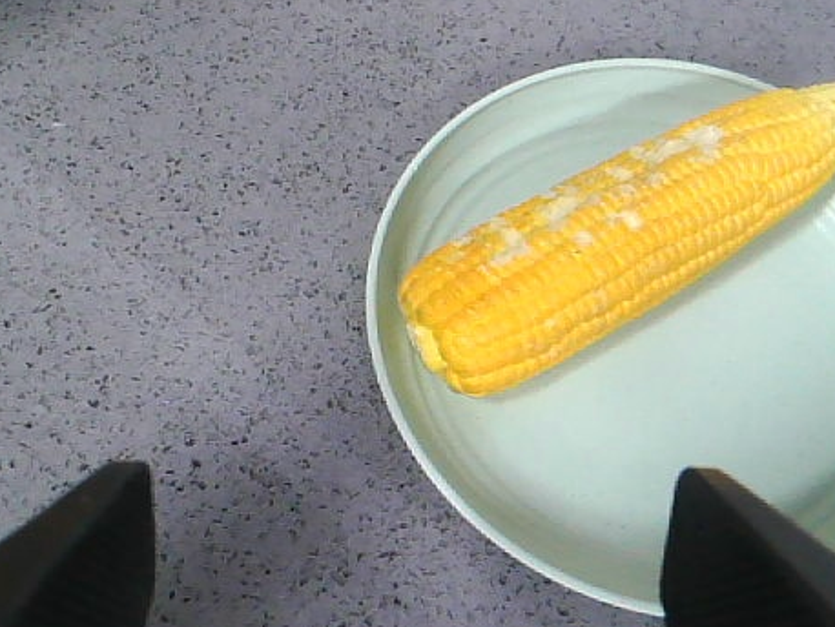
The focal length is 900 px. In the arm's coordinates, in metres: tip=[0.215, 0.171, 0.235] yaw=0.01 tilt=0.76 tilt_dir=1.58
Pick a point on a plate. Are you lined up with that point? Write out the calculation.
Plate: pixel (815, 370)
Going straight down, the gripper lands at: (407, 610)
Gap right in the picture ≈ 0.134 m
Gap up in the picture ≈ 0.077 m
Picture right, in the arm's axes = (cos(yaw), sin(yaw)) = (cos(0.01), sin(0.01)) = (1.000, 0.010)
Picture up, in the arm's axes = (-sin(yaw), cos(yaw)) = (-0.010, 1.000)
Move = gap right × picture right + gap up × picture up = 0.134 × (1.000, 0.010) + 0.077 × (-0.010, 1.000) = (0.133, 0.078) m
Goal = tip + move = (0.215, 0.171) + (0.133, 0.078) = (0.348, 0.249) m
Length of the move = √(0.133² + 0.078²) = 0.154 m
Lined up (within 0.02 m)? 0.154 ≥ 0.02, so no
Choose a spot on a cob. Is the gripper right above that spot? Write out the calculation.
Cob: pixel (569, 265)
Going straight down, the gripper lands at: (407, 610)
Gap right in the picture ≈ 0.047 m
Gap up in the picture ≈ 0.095 m
Picture right, in the arm's axes = (cos(yaw), sin(yaw)) = (cos(0.01), sin(0.01)) = (1.000, 0.010)
Picture up, in the arm's axes = (-sin(yaw), cos(yaw)) = (-0.010, 1.000)
Move = gap right × picture right + gap up × picture up = 0.047 × (1.000, 0.010) + 0.095 × (-0.010, 1.000) = (0.046, 0.095) m
Goal = tip + move = (0.215, 0.171) + (0.046, 0.095) = (0.261, 0.266) m
Length of the move = √(0.046² + 0.095²) = 0.106 m
Lined up (within 0.02 m)? 0.106 ≥ 0.02, so no
